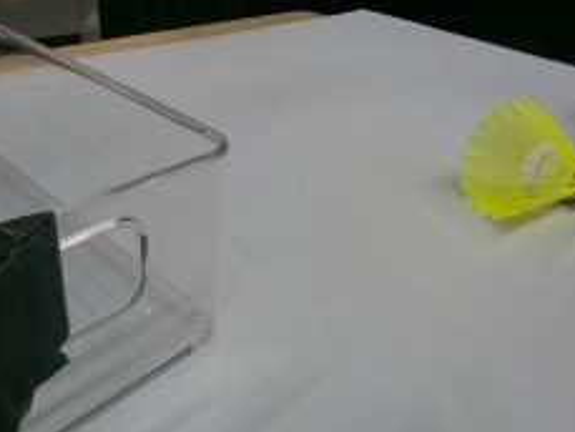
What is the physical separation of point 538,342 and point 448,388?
0.051 metres

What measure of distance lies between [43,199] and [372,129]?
223 mm

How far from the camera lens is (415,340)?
0.704 ft

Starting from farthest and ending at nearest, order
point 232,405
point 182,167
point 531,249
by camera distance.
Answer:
point 531,249 > point 232,405 > point 182,167

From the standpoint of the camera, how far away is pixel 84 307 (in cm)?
20.4

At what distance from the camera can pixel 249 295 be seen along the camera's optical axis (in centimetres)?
22.6

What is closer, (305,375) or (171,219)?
(171,219)

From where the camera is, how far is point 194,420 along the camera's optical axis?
173 mm

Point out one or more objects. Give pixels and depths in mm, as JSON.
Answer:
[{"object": "shuttlecock", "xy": [521, 164], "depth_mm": 294}]

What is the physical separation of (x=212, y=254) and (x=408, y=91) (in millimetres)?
331

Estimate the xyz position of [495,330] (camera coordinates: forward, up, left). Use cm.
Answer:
(22.4, -4.7, -8.6)

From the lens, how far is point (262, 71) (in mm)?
461

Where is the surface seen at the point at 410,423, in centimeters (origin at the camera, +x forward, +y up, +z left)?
(18.1, -6.9, -4.1)

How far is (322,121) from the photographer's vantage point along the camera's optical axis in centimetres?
38.8

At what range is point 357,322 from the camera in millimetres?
219

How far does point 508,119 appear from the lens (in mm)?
295

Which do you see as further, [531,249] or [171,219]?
[531,249]

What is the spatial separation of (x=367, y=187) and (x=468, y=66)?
11.40 inches
